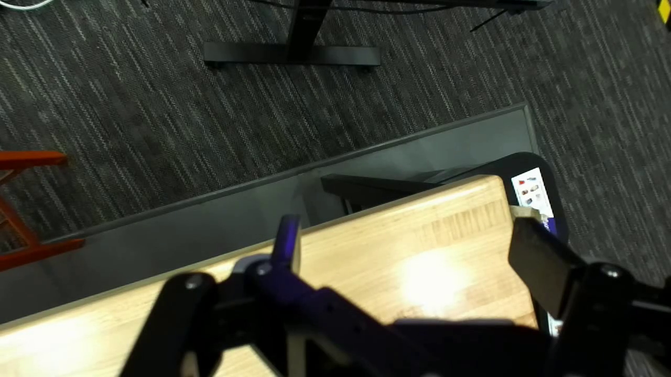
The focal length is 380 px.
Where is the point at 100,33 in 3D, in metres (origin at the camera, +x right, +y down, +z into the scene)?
(-0.730, -0.481, 1.192)

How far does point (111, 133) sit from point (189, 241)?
419mm

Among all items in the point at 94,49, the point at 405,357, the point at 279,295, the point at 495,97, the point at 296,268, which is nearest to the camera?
the point at 405,357

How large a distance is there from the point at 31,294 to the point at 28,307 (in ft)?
0.141

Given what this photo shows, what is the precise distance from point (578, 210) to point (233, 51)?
1453 mm

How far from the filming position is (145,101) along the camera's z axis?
123.1 centimetres

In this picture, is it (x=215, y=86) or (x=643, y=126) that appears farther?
(x=643, y=126)

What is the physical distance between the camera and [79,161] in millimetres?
1212

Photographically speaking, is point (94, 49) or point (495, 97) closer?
point (94, 49)

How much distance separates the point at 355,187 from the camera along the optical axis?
3.153ft

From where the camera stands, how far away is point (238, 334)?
112mm

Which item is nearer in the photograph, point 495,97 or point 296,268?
point 296,268

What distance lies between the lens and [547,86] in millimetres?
1498

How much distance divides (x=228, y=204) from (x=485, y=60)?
1076mm

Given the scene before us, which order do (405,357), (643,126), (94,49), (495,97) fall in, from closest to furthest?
(405,357)
(94,49)
(495,97)
(643,126)

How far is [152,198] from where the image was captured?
4.123 feet

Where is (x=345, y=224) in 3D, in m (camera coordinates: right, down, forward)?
(0.010, 0.037, 0.401)

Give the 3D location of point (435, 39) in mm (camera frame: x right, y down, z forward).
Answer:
(362, -544, 1393)

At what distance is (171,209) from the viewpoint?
1266 millimetres

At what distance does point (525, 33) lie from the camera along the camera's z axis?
1.464m

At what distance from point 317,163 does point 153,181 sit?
0.540 m

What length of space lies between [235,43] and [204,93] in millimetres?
192

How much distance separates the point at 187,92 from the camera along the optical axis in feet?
4.099
